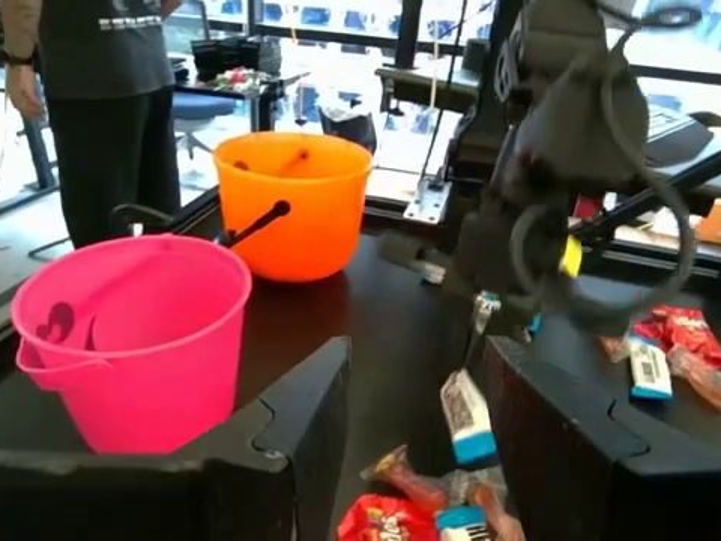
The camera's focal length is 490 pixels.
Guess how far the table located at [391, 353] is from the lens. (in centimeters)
Somewhere near 46.4 centimetres.
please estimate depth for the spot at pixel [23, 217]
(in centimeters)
Roughly 244.2 centimetres.
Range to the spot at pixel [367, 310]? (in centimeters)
That's 52.1 centimetres.
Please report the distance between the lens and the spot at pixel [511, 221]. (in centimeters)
It's 32.5 centimetres away.
